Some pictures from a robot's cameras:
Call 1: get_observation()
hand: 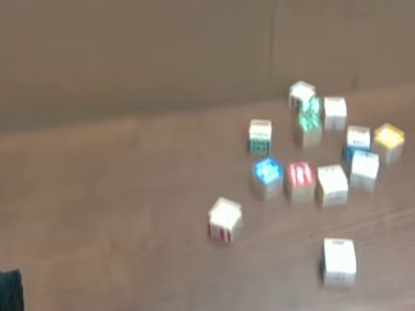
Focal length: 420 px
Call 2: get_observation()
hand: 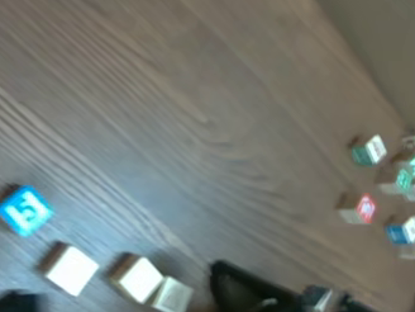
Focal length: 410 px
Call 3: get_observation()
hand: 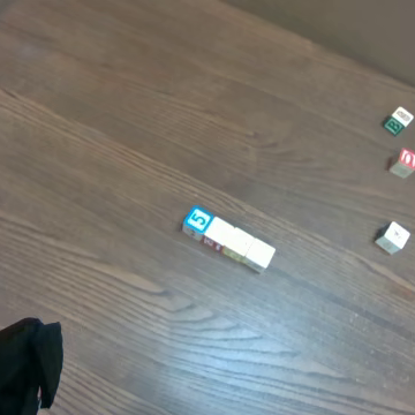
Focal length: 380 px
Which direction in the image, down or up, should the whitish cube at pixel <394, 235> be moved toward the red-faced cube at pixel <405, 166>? up
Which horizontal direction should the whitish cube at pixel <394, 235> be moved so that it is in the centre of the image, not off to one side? left
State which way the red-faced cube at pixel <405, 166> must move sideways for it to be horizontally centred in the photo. left
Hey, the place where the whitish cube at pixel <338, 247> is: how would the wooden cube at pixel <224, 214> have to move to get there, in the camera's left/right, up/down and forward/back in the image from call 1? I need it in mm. right 120 / down 29 / back 43
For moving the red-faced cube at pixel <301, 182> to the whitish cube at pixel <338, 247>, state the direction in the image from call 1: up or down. down
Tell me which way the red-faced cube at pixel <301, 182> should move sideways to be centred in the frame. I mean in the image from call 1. left
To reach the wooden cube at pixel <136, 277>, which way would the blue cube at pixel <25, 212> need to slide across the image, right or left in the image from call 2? right
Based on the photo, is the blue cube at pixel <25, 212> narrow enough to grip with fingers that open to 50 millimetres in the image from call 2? yes
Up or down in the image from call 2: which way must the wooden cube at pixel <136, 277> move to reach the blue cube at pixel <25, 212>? up
